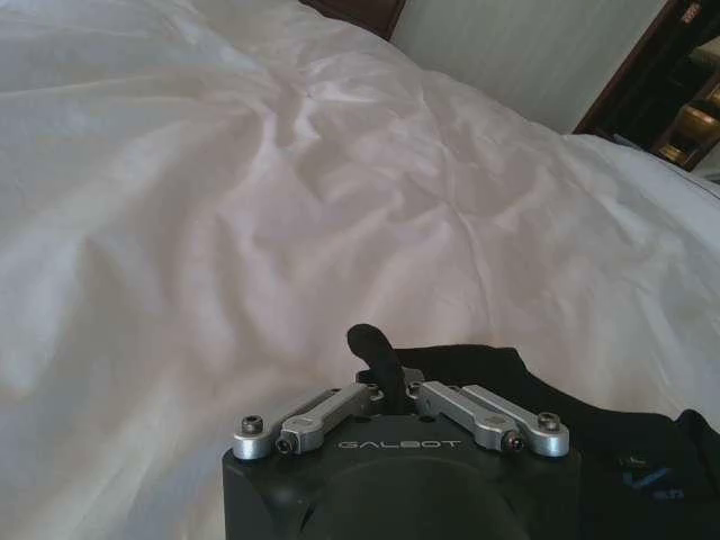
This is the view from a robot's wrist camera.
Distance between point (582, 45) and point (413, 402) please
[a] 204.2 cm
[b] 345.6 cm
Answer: b
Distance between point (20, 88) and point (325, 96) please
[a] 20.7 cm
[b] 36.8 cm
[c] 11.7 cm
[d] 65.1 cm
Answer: b
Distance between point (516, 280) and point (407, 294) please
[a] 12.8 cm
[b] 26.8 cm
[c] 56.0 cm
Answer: a
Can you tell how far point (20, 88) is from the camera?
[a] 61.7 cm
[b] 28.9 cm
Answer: b
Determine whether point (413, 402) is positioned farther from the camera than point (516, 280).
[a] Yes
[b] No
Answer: b
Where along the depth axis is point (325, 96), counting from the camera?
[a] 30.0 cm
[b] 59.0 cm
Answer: b
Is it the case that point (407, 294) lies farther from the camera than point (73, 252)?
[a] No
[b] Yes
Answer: b
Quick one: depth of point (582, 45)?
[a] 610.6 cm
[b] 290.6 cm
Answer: b
